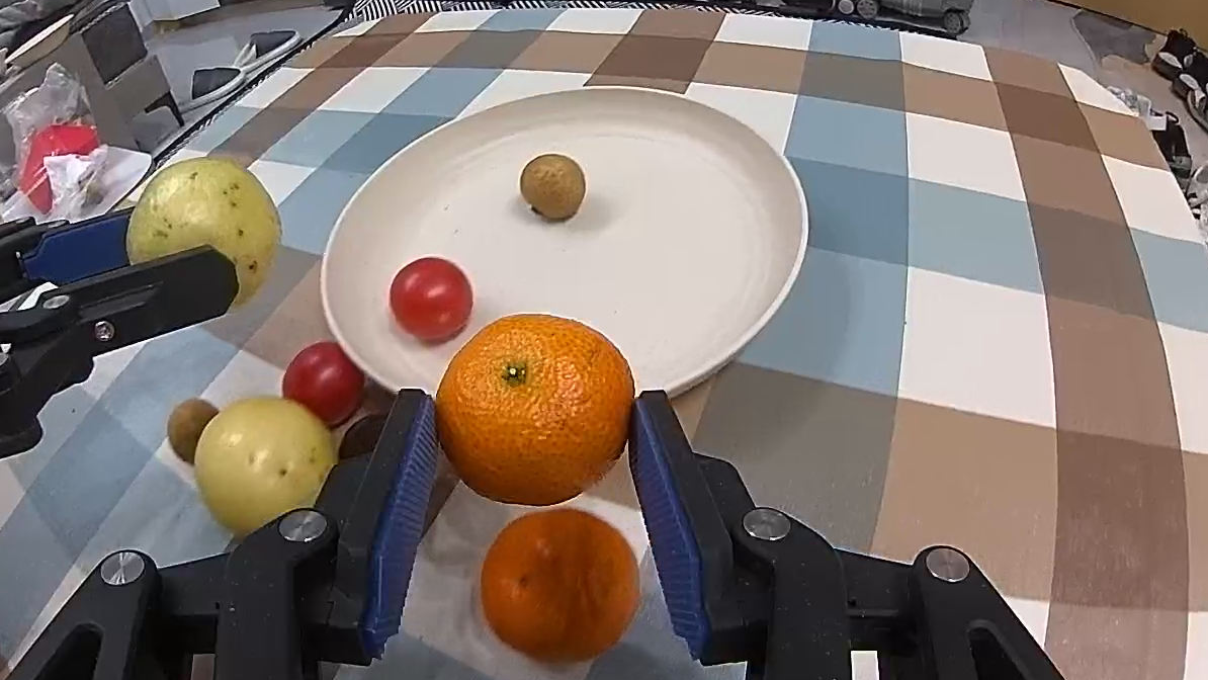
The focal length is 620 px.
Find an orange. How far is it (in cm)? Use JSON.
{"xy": [532, 404], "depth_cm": 12.0}
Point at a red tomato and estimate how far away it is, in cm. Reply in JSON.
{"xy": [431, 299], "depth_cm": 24.2}
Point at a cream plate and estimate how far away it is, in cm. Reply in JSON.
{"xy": [684, 248], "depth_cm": 27.1}
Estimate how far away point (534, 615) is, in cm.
14.3
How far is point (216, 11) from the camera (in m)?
3.396
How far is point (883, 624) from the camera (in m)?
0.062
